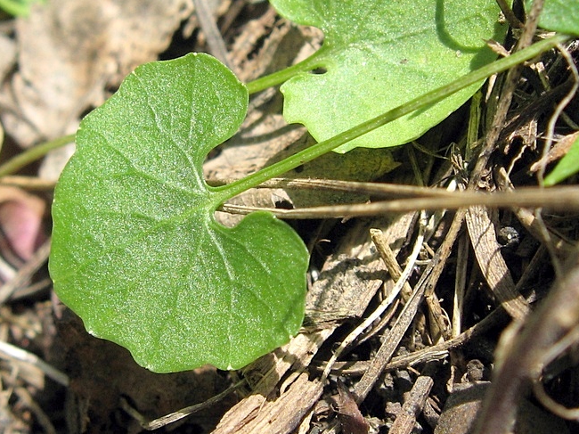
What is the true 3D distance from the small green leaflet at [172, 227] to the twig at [379, 308]? Answer: 1.8 cm
How far away does the green stem at [386, 117] sit from the point where this was shot? Answer: 7.3 cm
Depth of the twig at [379, 308] from the viewer? Answer: 7.5 cm
From the camera, how far is the small green leaflet at [172, 227]? Answer: 7.6 cm
How much distance separates the camera from pixel [64, 320]? Answer: 8.7 cm
So how far away from us is pixel [460, 318] in this picture? Answer: 7.4 cm
What depth would a depth sensor at the camera report for pixel [279, 131]? Answer: 9.0 cm
